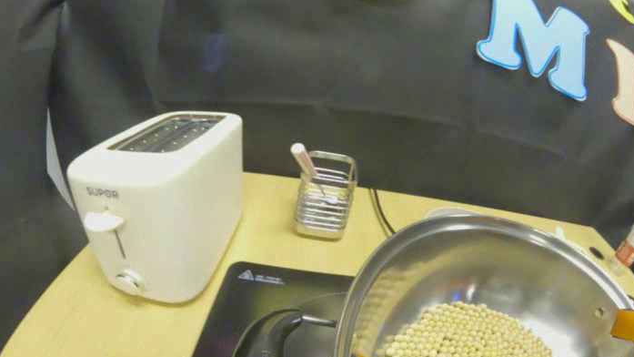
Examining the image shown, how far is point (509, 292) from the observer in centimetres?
19.6

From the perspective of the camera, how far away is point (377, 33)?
1.622 feet

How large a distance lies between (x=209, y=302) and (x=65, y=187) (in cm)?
64.7

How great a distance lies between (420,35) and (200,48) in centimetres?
43.2

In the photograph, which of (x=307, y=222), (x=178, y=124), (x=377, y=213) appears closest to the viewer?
(x=178, y=124)

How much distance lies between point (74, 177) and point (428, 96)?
0.601 metres

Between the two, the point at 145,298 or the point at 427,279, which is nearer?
the point at 427,279

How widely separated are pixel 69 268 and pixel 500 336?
0.498 metres

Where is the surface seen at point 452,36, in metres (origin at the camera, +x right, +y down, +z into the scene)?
(0.275, -0.339, 0.485)

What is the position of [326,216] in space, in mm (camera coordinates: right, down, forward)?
(14, 64, 430)

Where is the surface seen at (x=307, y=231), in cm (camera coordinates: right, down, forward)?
(-1.3, 8.9, 42.1)

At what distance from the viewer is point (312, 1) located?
18.24 inches

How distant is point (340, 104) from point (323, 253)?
340 millimetres

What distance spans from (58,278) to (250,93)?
1.627 ft

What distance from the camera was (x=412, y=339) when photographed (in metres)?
0.165

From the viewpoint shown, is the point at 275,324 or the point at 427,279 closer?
the point at 275,324

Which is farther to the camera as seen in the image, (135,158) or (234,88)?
(234,88)

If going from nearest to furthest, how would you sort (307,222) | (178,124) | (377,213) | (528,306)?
(528,306) → (178,124) → (307,222) → (377,213)

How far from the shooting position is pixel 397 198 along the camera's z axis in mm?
584

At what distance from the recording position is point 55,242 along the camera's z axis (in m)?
0.473

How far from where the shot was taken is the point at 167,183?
0.687ft

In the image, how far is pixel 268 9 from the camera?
1.541ft

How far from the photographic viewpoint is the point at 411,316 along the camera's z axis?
18.1 centimetres
